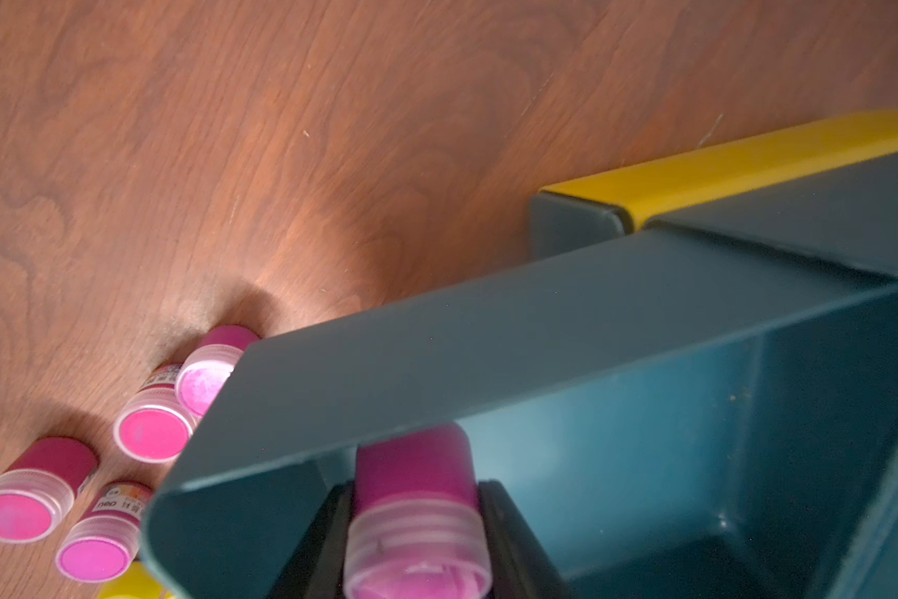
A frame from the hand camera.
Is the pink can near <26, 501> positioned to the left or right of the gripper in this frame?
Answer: left
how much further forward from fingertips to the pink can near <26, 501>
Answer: 46 mm
